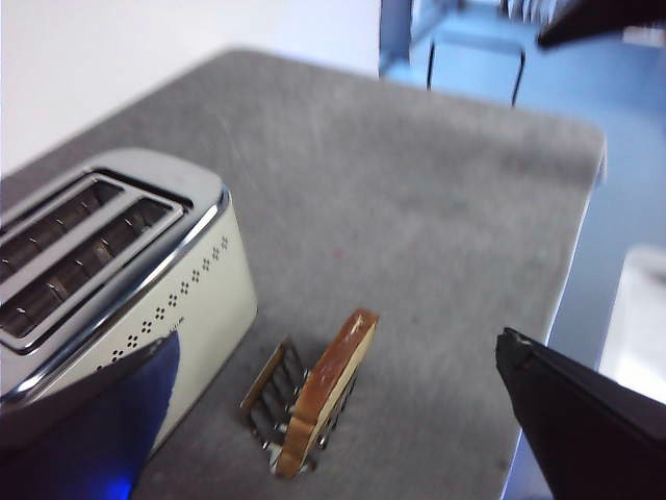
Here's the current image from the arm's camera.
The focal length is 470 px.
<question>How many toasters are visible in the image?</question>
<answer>One toaster</answer>
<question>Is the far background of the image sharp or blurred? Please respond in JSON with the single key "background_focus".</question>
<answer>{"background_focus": "blurred"}</answer>
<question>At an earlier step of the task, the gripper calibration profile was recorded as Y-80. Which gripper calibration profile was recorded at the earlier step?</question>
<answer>Profile Y-80</answer>
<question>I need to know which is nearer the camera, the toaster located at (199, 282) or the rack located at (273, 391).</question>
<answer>the toaster</answer>
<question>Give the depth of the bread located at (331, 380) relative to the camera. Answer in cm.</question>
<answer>around 30.7 cm</answer>
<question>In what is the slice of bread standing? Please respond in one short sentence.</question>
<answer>The slice of bread is standing in a small metal rack.</answer>
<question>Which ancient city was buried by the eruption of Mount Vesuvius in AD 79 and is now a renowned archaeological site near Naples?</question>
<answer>Pompeii</answer>
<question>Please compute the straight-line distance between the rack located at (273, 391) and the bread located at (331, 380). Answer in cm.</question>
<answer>around 16.9 cm</answer>
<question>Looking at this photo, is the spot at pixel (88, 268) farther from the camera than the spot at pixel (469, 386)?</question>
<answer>no</answer>
